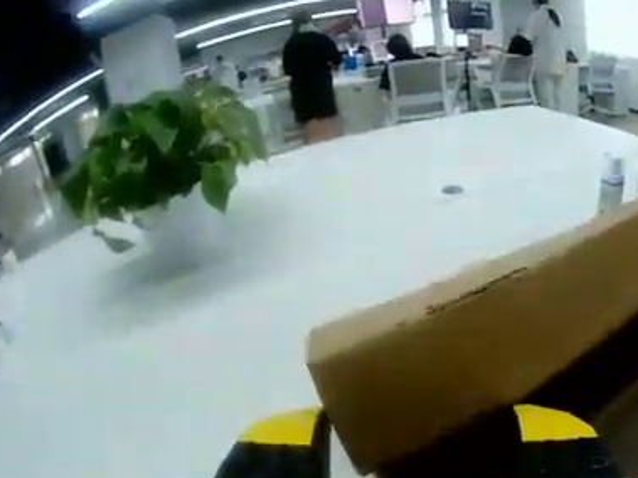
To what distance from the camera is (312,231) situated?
58.9cm

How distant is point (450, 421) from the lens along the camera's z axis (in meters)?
0.09

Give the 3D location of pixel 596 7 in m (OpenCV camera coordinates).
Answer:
(3.788, -3.664, 3.257)

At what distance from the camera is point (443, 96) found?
2595 mm

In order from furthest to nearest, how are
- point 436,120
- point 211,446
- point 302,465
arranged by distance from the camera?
point 436,120 → point 211,446 → point 302,465

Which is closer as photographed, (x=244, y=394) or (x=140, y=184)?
(x=244, y=394)

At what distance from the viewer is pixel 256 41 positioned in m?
5.55

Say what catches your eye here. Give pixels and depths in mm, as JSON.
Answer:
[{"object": "plain cardboard lid", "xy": [515, 315], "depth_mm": 94}, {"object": "smooth white worktop", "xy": [154, 357], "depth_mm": 410}]

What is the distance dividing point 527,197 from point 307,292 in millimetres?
393

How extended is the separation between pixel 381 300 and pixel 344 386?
0.31m

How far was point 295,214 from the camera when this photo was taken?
0.67 meters

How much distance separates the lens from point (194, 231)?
57.5 cm

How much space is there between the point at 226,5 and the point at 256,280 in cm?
638.7

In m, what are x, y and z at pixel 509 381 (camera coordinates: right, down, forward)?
(0.057, 0.045, 0.092)

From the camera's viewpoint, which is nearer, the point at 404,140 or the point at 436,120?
the point at 404,140

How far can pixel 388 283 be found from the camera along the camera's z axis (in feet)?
1.38

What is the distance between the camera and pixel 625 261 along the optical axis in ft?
0.33

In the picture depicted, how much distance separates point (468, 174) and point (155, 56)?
18.217 feet
